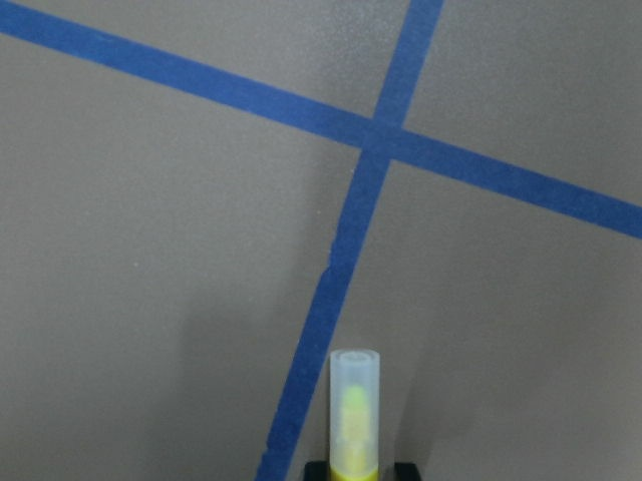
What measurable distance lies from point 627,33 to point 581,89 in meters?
0.023

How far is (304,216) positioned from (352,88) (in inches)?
1.73

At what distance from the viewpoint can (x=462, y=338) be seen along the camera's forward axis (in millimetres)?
155

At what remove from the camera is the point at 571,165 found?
15.1 centimetres

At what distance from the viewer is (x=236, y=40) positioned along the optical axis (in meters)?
0.147

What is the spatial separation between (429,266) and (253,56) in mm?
89

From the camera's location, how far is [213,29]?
147 millimetres

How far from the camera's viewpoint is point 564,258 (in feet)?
0.504

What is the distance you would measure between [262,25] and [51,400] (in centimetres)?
14.3

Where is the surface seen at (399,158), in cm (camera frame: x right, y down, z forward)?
(2.6, -2.6, 15.0)

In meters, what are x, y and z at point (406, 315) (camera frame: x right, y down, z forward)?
(0.029, 0.026, 0.155)

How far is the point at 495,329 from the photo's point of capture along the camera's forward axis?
0.155 metres

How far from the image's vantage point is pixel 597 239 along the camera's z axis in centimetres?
15.3

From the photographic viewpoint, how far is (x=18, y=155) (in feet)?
0.491

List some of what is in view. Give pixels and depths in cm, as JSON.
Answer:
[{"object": "yellow pen", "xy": [353, 411], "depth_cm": 14.8}]
